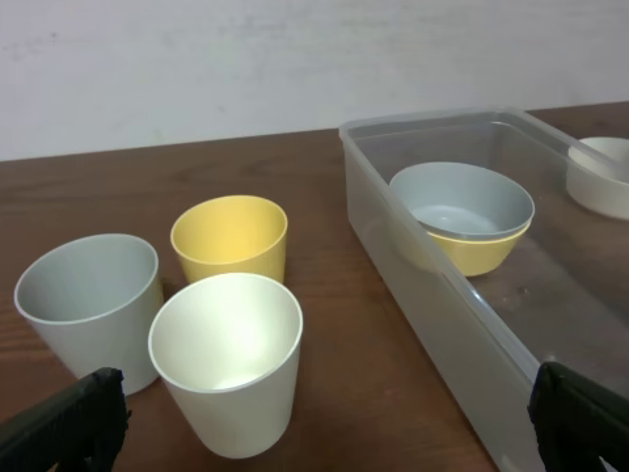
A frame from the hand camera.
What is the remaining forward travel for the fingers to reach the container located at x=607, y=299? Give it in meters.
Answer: 0.212 meters
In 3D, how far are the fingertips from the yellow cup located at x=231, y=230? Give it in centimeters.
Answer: 23.4 centimeters
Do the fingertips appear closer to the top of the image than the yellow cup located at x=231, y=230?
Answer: no
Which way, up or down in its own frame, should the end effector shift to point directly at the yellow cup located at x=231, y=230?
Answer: down
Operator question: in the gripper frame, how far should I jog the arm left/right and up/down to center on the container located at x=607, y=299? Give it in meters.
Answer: right by 0.231 meters and down by 0.122 meters
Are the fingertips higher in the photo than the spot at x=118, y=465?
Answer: yes
